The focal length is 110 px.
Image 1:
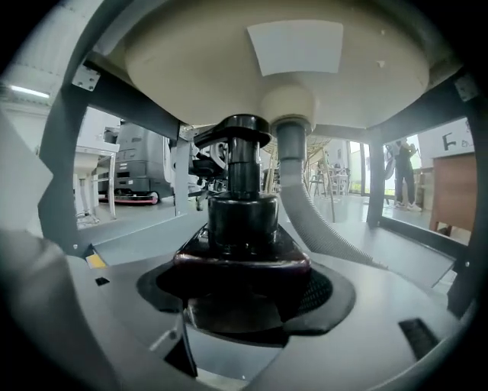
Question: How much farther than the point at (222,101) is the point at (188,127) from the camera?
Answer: Close to 19.4 centimetres.

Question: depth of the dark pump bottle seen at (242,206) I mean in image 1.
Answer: It's 6.7 centimetres away.

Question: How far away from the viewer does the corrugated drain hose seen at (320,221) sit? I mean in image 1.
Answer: 10.6 centimetres.

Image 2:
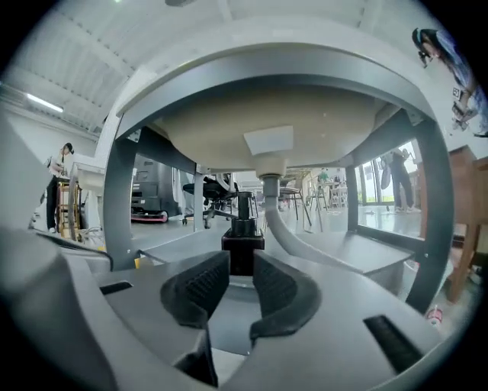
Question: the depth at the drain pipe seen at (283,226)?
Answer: I'd estimate 23.1 centimetres.

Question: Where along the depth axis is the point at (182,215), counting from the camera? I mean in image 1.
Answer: Close to 35.5 centimetres.

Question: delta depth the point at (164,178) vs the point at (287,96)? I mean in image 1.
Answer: My estimate is 117.2 centimetres.

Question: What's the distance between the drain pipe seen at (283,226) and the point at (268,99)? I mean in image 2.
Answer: Around 22.9 centimetres.

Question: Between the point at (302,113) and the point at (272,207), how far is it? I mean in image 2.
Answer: Just about 19.1 centimetres.

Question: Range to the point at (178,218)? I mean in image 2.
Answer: Looks like 159.6 centimetres.

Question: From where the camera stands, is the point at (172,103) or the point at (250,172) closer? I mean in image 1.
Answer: The point at (250,172), by the look of it.

